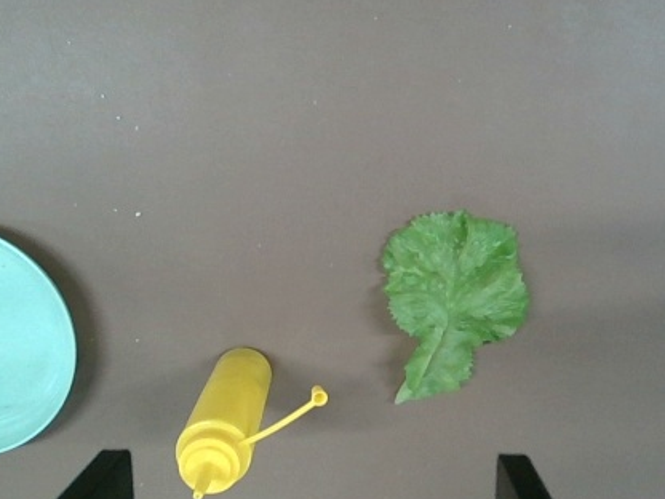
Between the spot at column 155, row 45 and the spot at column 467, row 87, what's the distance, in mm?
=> 243 millimeters
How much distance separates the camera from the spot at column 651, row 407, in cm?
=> 52.1 centimeters
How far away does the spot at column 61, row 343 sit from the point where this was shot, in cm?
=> 52.0 centimeters
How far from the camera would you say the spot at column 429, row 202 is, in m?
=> 0.495 meters
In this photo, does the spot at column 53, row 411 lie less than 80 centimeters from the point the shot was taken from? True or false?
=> True
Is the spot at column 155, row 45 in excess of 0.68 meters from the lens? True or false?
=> False
